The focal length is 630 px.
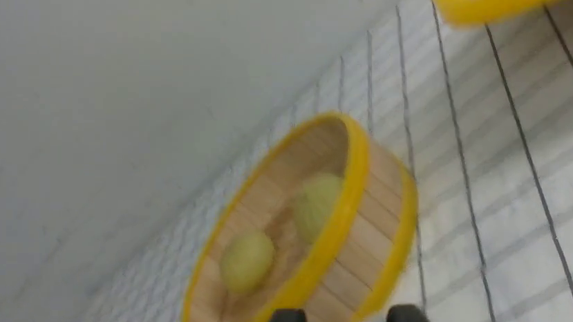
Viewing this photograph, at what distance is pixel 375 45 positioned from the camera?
738 mm

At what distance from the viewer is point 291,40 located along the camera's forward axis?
0.78m

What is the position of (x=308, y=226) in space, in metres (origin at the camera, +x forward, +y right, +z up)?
(0.479, 0.017, -0.050)

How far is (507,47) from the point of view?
50.3 cm

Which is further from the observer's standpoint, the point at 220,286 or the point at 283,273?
the point at 220,286

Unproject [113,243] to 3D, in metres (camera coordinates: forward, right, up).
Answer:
(0.936, -0.256, -0.122)

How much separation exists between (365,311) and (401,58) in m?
0.32

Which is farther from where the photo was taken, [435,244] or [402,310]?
[435,244]

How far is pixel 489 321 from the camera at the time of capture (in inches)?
13.45

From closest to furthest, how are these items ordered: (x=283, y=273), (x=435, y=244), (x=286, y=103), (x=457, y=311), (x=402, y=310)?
(x=402, y=310) < (x=457, y=311) < (x=435, y=244) < (x=283, y=273) < (x=286, y=103)

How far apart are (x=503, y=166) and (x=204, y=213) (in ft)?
1.62

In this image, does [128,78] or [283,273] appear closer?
[283,273]

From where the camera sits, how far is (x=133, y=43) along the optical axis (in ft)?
2.54

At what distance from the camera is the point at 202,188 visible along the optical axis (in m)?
0.89

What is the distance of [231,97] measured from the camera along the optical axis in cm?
82.4

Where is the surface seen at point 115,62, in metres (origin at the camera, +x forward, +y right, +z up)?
(0.787, -0.209, 0.120)

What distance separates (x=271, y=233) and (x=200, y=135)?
0.32 meters

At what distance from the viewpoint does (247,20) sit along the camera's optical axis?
76.7cm

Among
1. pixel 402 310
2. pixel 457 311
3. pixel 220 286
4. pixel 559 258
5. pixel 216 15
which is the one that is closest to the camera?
pixel 402 310

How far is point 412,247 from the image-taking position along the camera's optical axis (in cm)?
44.6

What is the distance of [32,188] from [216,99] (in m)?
0.29

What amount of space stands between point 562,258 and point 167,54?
1.879 feet

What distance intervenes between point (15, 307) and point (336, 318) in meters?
0.74
